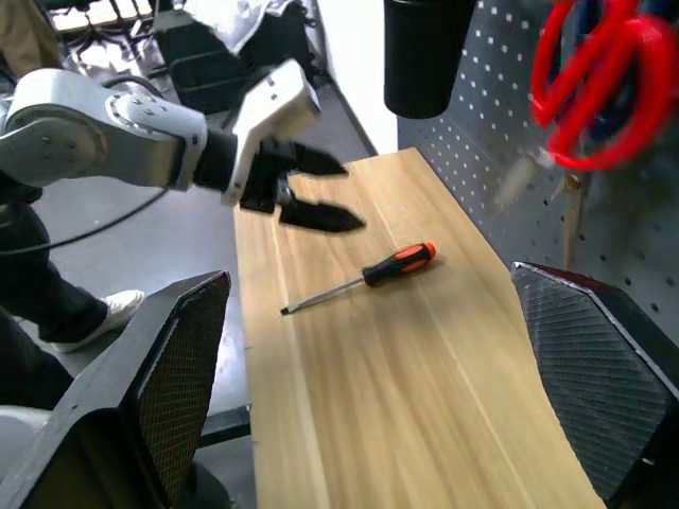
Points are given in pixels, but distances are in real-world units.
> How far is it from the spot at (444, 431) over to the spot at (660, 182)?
227 mm
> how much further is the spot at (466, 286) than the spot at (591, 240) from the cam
130 mm
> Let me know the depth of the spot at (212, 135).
325 mm
